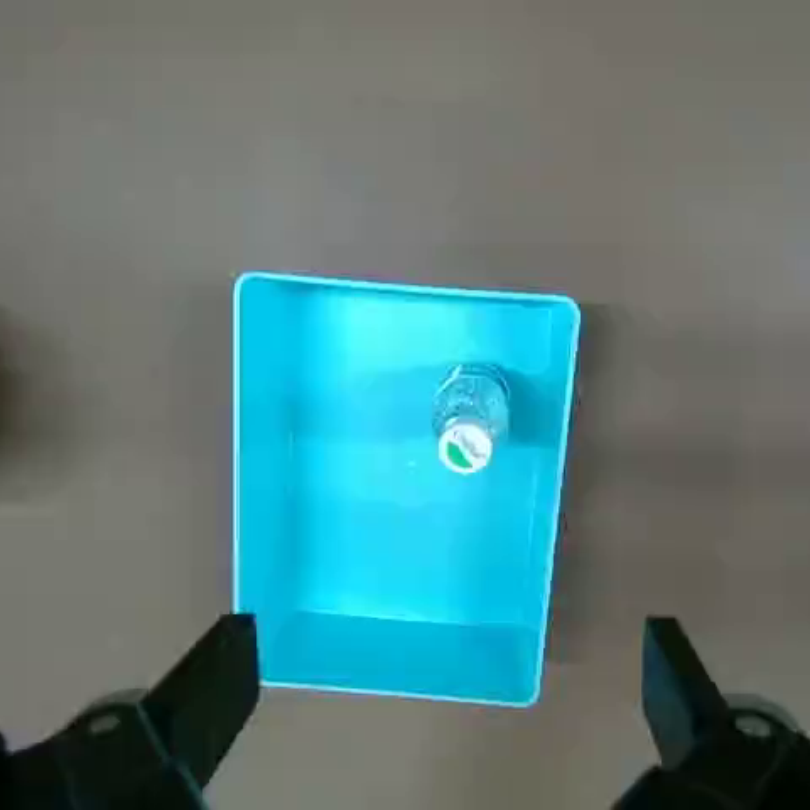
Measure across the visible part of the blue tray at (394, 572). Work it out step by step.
True span ≈ 32.9 cm
Opposite edges: (376, 692), (408, 286)
Span in the image = √((408 − 376)² + (692 − 286)²) = 407 px
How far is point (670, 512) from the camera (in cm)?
58.4
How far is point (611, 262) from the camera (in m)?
0.541
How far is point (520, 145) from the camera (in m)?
0.523
